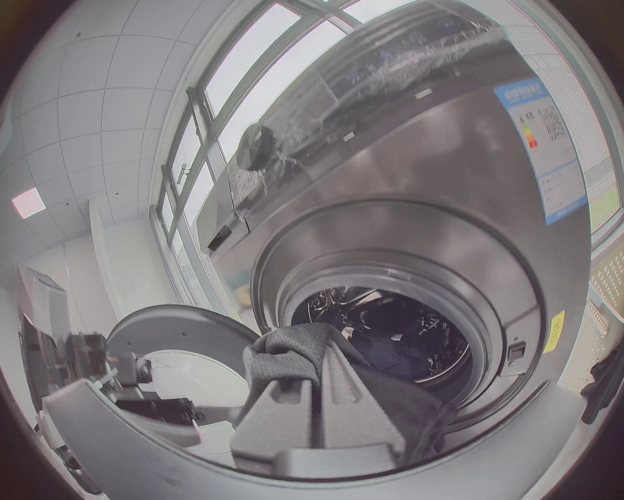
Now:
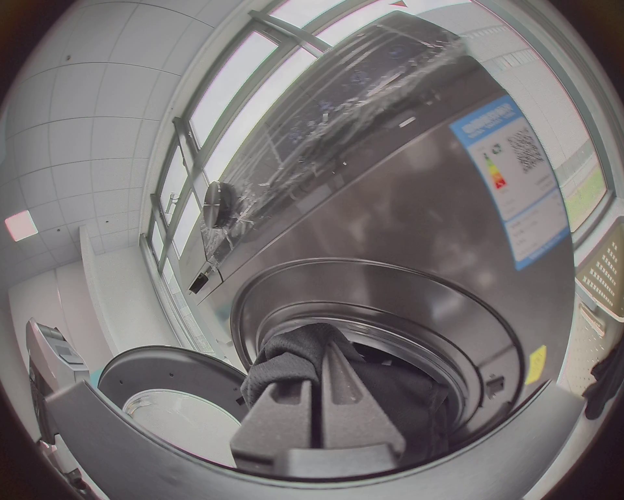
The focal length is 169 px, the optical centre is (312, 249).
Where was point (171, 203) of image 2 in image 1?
[182, 174]
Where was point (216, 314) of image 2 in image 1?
[235, 271]
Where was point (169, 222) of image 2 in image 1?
[180, 193]
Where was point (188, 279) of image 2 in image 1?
[206, 238]
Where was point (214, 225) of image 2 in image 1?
[249, 168]
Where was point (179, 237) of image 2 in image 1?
[190, 208]
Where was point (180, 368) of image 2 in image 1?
[193, 327]
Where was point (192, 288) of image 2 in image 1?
[211, 245]
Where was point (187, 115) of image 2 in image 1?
[201, 84]
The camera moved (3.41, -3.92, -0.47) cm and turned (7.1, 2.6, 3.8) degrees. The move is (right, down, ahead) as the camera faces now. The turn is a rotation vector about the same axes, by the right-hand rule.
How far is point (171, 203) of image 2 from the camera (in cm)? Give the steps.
Same point in image 1: (182, 174)
Lens distortion: too large to triangulate
Depth ~ 180.9 cm
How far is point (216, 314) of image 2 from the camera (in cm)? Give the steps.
Same point in image 1: (235, 271)
Lens distortion: too large to triangulate
Depth ~ 30.0 cm
